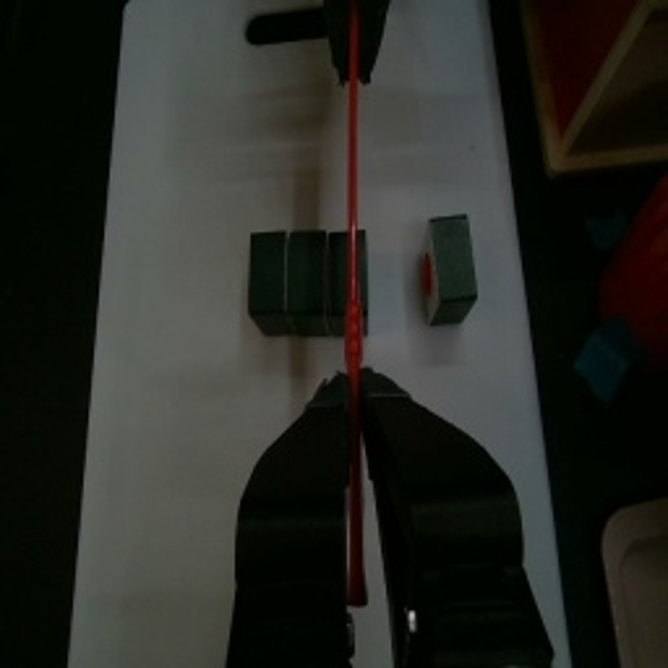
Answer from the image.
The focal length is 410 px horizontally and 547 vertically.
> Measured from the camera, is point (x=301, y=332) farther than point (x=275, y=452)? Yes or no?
yes
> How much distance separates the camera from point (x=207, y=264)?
approx. 25.2 cm
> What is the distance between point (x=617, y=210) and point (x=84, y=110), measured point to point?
approx. 35.1 cm
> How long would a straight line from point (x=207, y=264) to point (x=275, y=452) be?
approx. 18.4 cm
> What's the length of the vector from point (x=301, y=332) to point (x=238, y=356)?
approx. 3.9 cm
